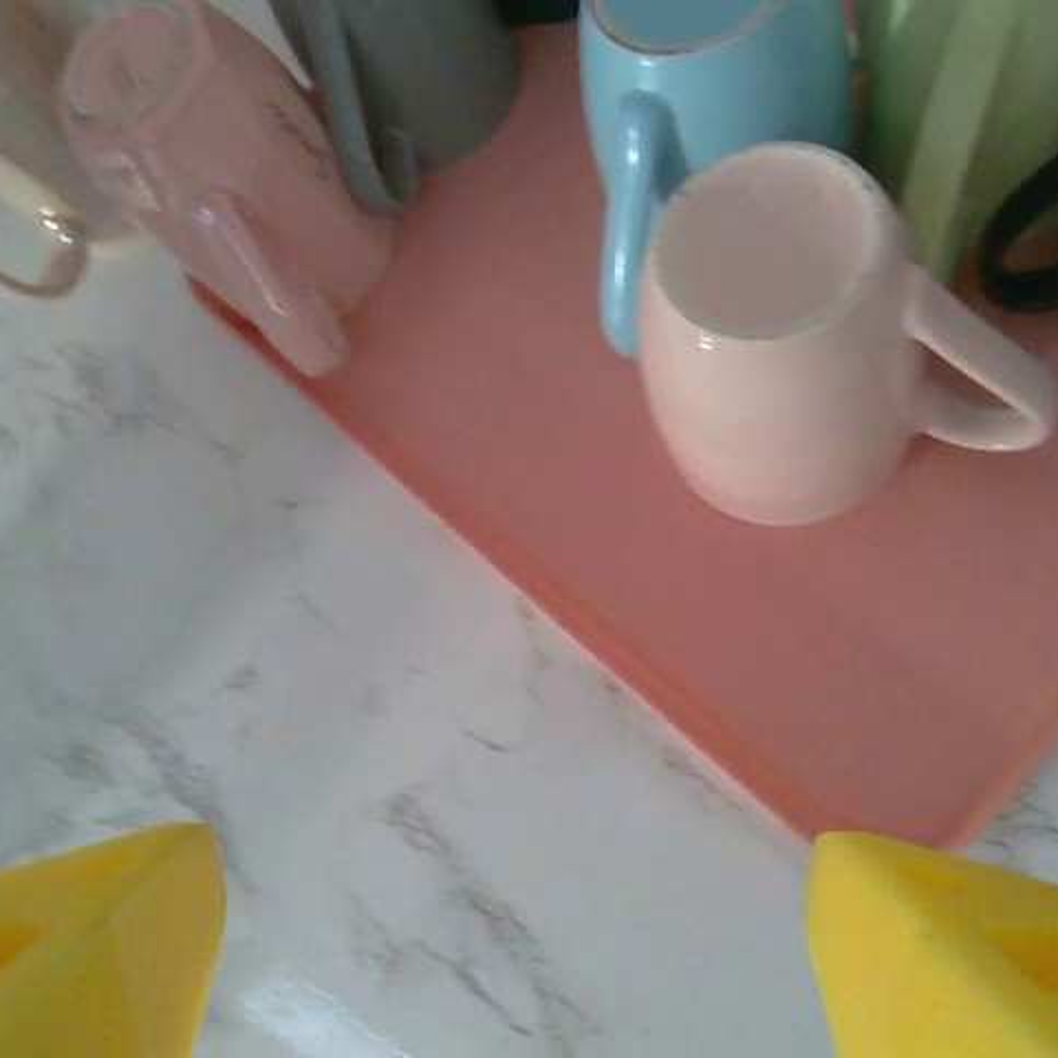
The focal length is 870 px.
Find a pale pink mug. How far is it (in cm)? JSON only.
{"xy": [188, 120], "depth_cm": 27.0}
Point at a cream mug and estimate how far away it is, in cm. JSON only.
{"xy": [790, 303], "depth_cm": 19.3}
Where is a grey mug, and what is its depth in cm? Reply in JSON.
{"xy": [413, 76], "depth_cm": 31.7}
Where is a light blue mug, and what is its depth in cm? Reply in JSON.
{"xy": [693, 82], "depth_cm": 22.1}
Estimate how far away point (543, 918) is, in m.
0.279
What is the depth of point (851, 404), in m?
0.213
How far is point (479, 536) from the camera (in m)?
0.316
